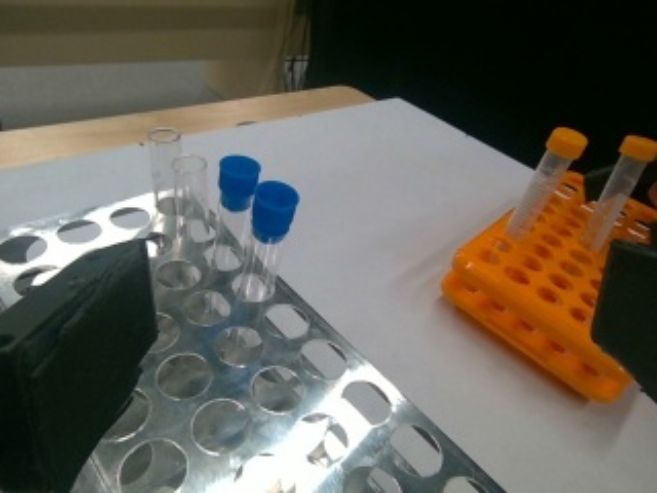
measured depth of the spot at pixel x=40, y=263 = 0.183 m
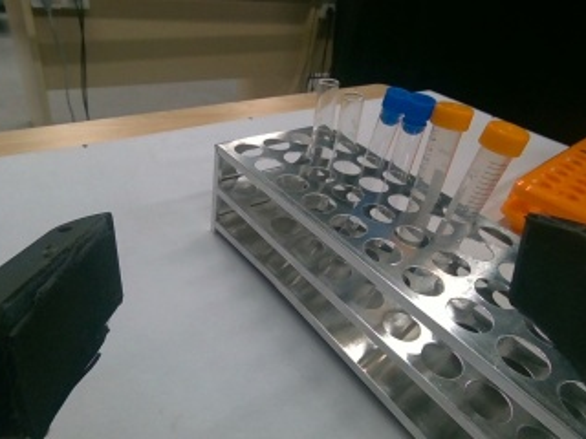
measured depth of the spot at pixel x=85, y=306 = 0.072 m
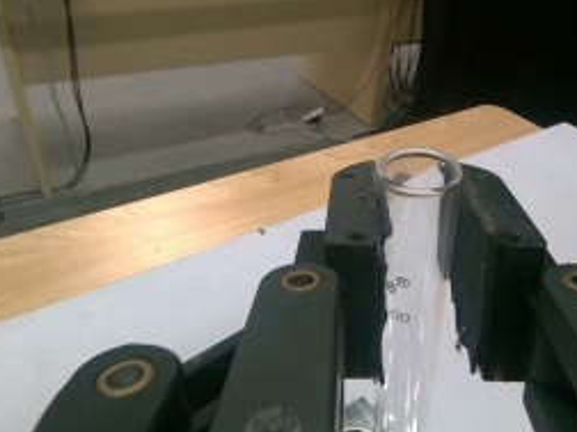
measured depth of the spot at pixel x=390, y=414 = 0.101 m
